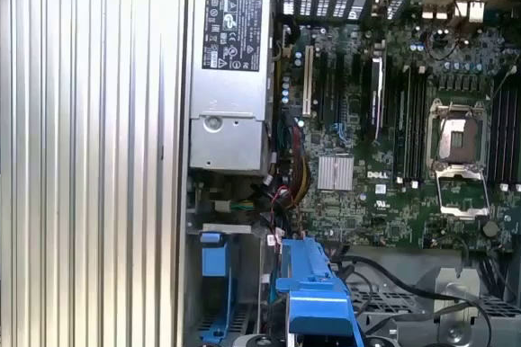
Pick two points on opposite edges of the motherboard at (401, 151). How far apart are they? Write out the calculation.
Real size: about 29.8 cm
Endpoints: (398, 247), (406, 18)
Apparent size = sqrt((406 - 398)^2 + (247 - 18)^2) = 229 px
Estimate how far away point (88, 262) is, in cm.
50.5
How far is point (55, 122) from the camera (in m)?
0.498
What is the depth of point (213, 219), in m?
0.363
